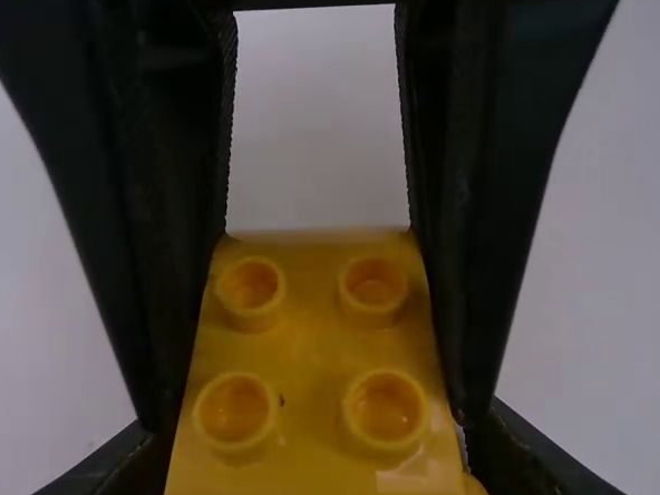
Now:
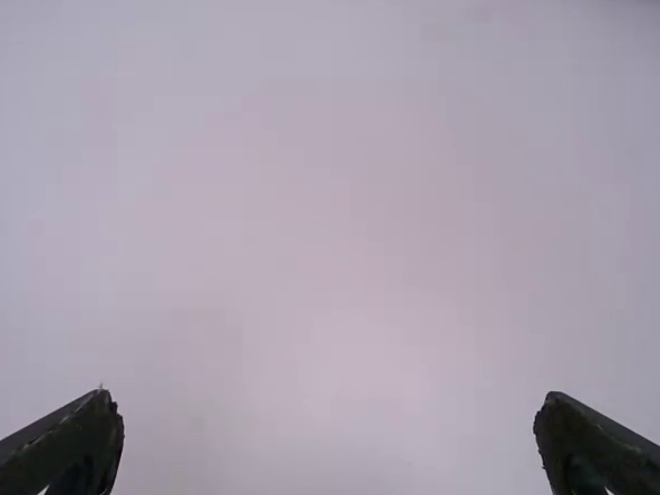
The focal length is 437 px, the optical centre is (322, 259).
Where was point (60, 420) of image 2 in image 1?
on the gripper
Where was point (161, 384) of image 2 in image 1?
out of view
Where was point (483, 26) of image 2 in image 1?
out of view
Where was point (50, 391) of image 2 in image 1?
out of view
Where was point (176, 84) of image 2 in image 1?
out of view
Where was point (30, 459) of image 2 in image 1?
on the gripper
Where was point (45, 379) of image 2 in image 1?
out of view
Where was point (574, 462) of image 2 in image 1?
on the gripper
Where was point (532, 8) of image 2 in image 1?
out of view
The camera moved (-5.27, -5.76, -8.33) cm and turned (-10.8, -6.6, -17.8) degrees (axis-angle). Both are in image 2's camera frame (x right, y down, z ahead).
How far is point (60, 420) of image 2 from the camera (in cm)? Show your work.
In image 1: it moves with the camera, so can't triangulate
Depth by eye ≈ 7.7 cm
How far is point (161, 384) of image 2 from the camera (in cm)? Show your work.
In image 1: out of view, so can't triangulate
Depth by eye ≈ 20.1 cm
